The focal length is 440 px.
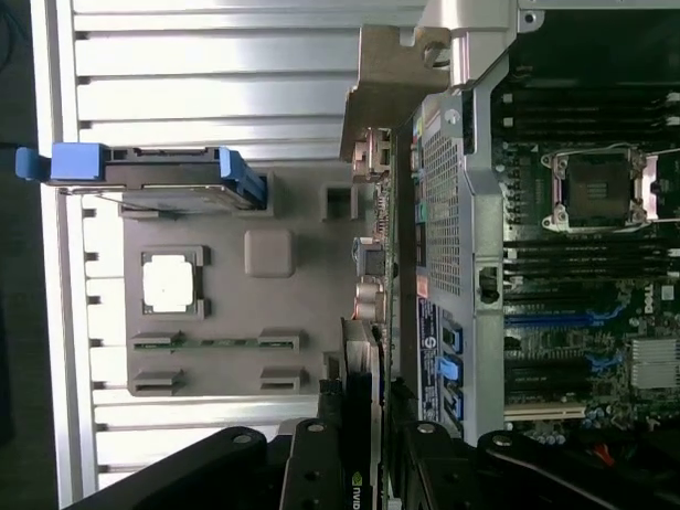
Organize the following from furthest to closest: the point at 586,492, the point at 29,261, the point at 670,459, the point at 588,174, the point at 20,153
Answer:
the point at 29,261 → the point at 588,174 → the point at 670,459 → the point at 20,153 → the point at 586,492

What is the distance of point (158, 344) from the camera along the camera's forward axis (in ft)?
1.217

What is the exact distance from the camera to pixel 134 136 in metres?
0.402

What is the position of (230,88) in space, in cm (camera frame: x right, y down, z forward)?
(-10.1, -15.3, 40.1)

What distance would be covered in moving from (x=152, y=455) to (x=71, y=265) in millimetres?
193

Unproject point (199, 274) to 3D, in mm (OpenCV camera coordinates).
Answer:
(-126, 17, 390)

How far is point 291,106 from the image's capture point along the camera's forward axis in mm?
402

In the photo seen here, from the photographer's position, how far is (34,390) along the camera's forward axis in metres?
1.309

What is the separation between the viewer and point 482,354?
0.778 feet

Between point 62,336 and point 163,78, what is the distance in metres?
0.256

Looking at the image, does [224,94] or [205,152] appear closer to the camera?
[205,152]

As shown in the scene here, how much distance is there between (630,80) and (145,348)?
0.481 meters

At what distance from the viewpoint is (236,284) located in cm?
39.6

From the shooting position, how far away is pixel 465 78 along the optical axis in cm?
24.1

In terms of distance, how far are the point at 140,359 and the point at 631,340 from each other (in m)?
0.449

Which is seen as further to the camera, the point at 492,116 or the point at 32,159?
the point at 492,116

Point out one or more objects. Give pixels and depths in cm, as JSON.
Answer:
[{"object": "gpu", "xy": [363, 390], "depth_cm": 13.4}]

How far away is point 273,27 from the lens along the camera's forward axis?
40.0 cm
